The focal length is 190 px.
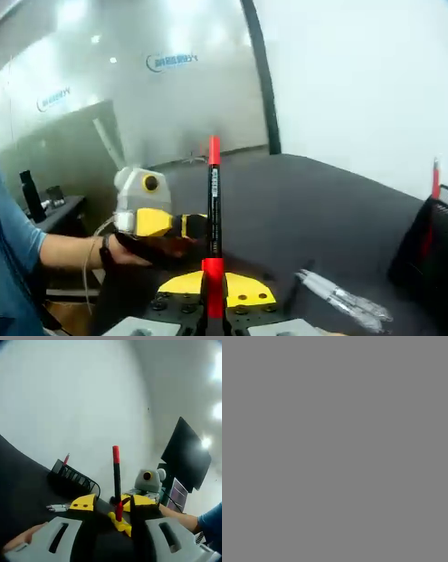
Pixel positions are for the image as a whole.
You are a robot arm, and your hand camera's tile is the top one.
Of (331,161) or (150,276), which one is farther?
(331,161)

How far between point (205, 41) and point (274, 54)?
1.082 feet

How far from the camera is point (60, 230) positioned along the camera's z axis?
51.4 cm

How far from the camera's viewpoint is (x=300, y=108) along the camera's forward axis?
71.9 centimetres

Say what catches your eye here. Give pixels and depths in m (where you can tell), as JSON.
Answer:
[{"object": "red pen", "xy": [434, 179]}, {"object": "black table", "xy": [310, 204], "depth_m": 0.380}]

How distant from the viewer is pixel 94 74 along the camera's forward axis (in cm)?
67.9

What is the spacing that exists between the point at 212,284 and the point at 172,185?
60.2 cm

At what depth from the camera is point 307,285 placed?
182mm

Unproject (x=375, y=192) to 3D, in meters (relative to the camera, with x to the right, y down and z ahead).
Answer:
(0.379, 0.050, 0.365)

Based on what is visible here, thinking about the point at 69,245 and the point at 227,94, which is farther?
the point at 227,94

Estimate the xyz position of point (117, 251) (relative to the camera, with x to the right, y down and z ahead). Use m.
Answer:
(-0.168, 0.129, 0.250)

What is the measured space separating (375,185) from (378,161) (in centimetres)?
7.1

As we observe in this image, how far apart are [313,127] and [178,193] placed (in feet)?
1.808

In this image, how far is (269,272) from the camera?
0.220 m

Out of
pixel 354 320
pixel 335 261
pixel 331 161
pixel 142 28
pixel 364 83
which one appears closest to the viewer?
pixel 354 320

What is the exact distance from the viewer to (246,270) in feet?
0.755

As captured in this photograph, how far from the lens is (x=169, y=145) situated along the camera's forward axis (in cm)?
85.6

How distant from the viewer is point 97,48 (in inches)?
25.53
